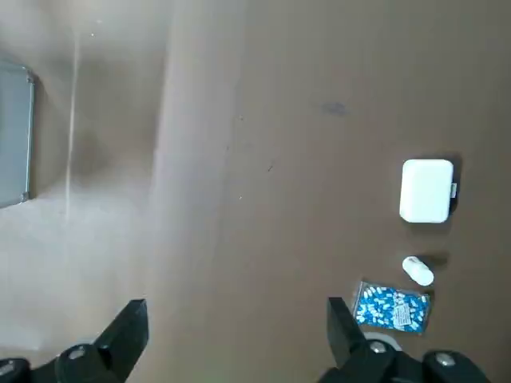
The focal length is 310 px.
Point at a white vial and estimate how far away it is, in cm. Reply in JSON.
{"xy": [416, 269], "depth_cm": 53.7}
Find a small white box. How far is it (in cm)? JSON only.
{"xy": [426, 185], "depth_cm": 51.5}
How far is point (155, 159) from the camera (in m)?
0.57
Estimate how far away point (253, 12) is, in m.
0.51
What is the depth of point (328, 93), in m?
0.53
